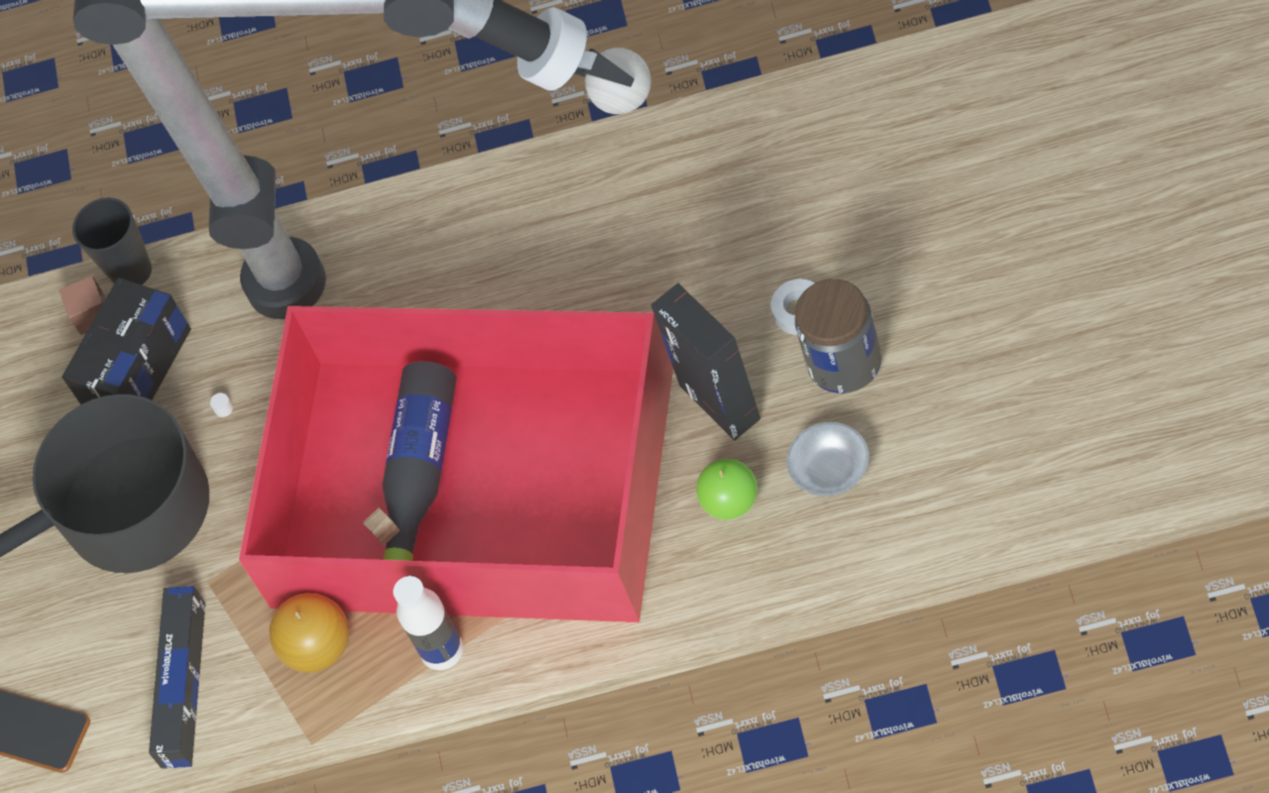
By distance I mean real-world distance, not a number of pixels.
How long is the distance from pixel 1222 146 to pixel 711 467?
0.664 m

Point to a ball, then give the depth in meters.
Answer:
[617,92], 3.406 meters

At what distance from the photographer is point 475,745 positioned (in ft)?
14.531

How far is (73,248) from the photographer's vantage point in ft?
16.158

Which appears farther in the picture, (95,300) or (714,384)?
(95,300)

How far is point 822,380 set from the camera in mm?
3562

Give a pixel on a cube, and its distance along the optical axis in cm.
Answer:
(82, 302), 376.5 cm

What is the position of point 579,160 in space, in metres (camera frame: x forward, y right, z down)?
(3.785, -0.061, -0.264)

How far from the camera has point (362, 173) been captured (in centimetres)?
489.5

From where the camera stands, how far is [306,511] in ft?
11.905

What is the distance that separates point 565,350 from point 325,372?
0.281 metres

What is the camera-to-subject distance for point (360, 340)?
3655 mm

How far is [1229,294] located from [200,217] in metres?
1.853

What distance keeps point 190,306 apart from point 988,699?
1197mm

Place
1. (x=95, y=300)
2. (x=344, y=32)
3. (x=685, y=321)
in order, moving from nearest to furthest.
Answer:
(x=685, y=321), (x=95, y=300), (x=344, y=32)

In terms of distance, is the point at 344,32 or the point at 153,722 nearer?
the point at 153,722

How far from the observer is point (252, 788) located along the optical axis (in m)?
4.459

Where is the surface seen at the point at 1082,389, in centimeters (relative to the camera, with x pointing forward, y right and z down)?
(353.3, 46.7, -0.8)

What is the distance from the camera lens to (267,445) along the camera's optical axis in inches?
139.51
